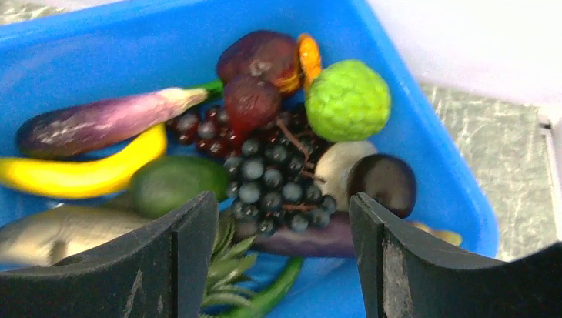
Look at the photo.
Q1. what is distance of the spot at <189, 55> to the camera
Give it in cm. Return JSON.
A1. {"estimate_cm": 32.6}

Q2. Tell me how far into the scene the spot at <135, 138> sits, measured from the camera. Give it in cm. Return JSON.
A2. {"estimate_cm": 32.8}

Q3. How far away from the viewer does the spot at <371, 27> sit (cm)? Return JSON.
A3. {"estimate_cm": 29.8}

Q4. i need the depth for the spot at <206, 215>
Give it in cm. Return JSON.
A4. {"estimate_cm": 13.1}

Q5. i need the depth for the spot at <174, 108>
Give it in cm. Return JSON.
A5. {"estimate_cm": 31.7}

Q6. Between the spot at <133, 15> and the spot at <284, 17>, which is at greater depth? Return JSON.
A6. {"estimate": "spot at <284, 17>"}

Q7. What's the 3D distance the spot at <133, 15> to the spot at <174, 108> (cm)? Return JSON.
A7. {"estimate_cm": 8.5}

Q8. Let me check the distance from the spot at <284, 17> to the spot at <206, 215>. Give it in cm. Return JSON.
A8. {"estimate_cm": 26.2}

